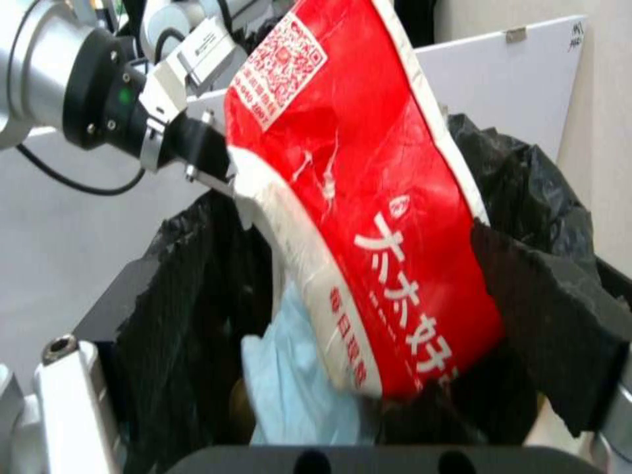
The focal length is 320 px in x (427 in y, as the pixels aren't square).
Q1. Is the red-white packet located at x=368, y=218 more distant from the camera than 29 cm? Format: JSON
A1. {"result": false}

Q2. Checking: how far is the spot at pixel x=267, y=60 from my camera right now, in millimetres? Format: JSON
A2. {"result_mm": 156}

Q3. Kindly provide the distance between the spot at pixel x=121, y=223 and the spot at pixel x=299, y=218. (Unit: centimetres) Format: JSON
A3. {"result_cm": 51.9}

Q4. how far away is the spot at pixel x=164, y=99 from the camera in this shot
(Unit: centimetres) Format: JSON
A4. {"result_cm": 25.4}

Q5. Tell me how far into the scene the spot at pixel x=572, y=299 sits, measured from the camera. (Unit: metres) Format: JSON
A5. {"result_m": 0.080}

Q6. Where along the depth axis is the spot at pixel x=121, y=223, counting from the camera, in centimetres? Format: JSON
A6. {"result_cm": 55.2}

